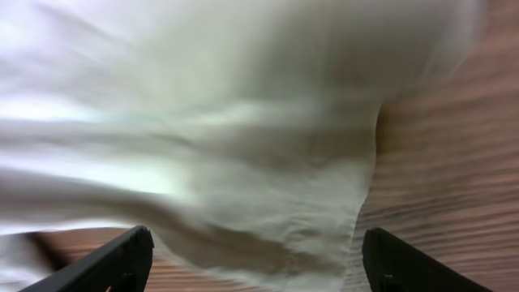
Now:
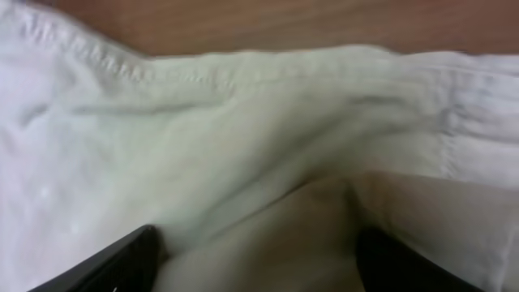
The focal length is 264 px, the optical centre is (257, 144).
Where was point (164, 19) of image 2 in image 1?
out of view
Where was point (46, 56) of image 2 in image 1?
out of view
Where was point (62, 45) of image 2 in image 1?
out of view
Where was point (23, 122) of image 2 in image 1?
out of view
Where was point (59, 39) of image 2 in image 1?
out of view
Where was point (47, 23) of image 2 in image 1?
out of view
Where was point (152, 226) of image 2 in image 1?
on the gripper
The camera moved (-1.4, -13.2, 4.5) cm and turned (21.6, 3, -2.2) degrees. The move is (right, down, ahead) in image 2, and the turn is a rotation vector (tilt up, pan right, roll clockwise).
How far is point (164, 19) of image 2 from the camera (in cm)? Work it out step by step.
Same point in image 1: out of view, so can't triangulate
Estimated depth ≈ 11.0 cm
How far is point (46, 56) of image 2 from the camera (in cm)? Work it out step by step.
Same point in image 1: out of view, so can't triangulate
Estimated depth ≈ 10.7 cm
